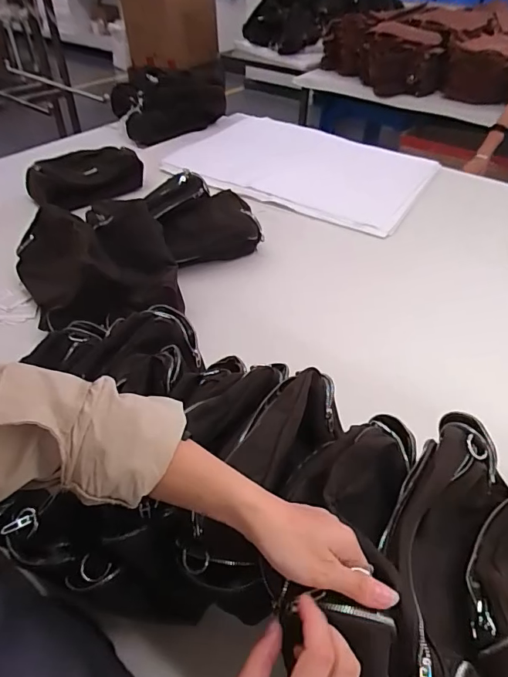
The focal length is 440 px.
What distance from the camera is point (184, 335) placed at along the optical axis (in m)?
0.647

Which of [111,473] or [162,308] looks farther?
[162,308]

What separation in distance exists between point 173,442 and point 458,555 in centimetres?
35.8

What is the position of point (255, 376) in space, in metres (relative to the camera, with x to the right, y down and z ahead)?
(0.001, 0.047, 0.542)

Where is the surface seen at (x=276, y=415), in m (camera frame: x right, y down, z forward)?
(0.025, 0.083, 0.476)

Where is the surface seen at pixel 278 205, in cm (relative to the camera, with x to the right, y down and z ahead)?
(6.7, -36.8, 121.9)

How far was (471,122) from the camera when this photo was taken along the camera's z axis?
2.317 m

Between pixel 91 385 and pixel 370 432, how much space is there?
1.020 feet

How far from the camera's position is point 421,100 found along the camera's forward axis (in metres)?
2.411

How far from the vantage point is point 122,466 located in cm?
32.7

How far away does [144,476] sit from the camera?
0.329m

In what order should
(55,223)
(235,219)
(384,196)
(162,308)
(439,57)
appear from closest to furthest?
(162,308) < (55,223) < (235,219) < (384,196) < (439,57)

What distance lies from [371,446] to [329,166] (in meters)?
1.364

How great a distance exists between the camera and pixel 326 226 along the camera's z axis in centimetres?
114.6

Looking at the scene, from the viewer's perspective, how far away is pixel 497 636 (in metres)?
0.408

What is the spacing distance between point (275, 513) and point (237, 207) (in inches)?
31.78

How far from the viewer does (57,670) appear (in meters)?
0.302

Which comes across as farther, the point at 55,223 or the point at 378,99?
the point at 378,99

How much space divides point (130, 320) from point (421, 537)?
18.03 inches

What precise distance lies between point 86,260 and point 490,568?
68.5 centimetres

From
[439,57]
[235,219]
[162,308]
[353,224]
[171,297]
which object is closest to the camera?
[162,308]

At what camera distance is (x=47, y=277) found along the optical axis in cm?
82.1

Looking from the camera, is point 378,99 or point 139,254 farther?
point 378,99
